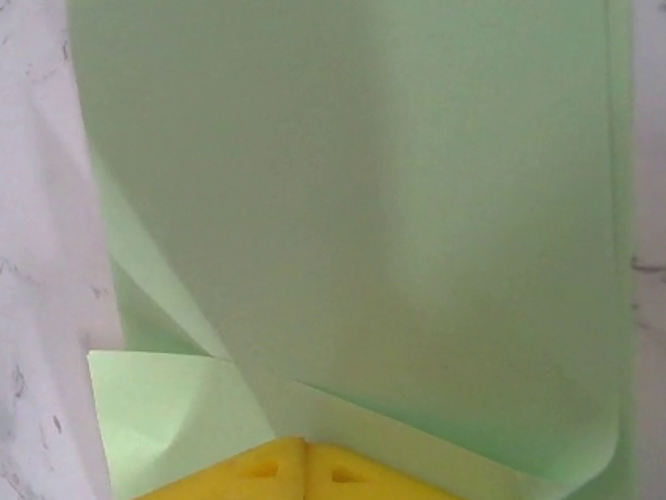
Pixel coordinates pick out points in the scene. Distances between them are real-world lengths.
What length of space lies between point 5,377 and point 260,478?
147 mm

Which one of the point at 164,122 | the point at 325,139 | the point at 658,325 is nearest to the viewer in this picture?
the point at 658,325

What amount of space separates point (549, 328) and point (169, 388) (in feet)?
0.260

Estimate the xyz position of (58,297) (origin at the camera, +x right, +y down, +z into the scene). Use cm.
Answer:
(-6.8, 1.2, 14.9)

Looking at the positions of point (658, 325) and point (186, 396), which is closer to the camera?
point (658, 325)

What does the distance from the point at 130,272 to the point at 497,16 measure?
0.087 m

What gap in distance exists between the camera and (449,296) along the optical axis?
0.072 metres

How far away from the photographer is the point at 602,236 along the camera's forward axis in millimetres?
59

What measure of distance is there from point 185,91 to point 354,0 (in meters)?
0.037

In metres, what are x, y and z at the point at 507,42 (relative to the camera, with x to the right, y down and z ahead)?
(0.017, -0.021, 0.061)

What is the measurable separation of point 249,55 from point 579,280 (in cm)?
5.3

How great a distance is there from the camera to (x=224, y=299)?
0.333ft

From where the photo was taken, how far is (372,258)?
0.257 ft

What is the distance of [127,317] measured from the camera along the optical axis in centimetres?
12.6

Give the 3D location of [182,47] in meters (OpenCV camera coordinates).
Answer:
(-0.024, -0.032, 0.096)

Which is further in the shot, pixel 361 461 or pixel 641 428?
pixel 361 461

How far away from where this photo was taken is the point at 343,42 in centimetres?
7.4

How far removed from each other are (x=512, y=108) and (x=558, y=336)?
0.024 metres

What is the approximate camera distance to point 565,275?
0.062m

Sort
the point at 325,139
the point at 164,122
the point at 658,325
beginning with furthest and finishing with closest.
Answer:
1. the point at 164,122
2. the point at 325,139
3. the point at 658,325

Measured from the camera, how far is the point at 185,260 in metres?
0.107

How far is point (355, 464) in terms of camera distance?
0.269ft
